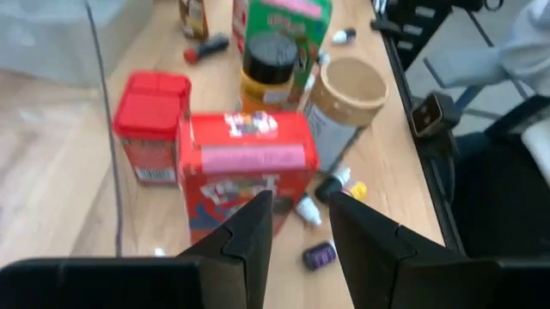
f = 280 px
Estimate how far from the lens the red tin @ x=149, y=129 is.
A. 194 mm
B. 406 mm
A. 194 mm
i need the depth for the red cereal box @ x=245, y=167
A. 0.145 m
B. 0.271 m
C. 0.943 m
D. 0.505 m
A. 0.145 m
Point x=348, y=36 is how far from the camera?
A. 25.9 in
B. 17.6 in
B. 17.6 in
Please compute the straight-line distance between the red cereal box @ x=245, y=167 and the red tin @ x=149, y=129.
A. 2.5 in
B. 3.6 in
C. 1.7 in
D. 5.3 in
B. 3.6 in
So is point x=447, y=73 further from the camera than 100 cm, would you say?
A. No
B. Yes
A. No
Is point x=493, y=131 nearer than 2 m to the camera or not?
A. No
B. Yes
B. Yes
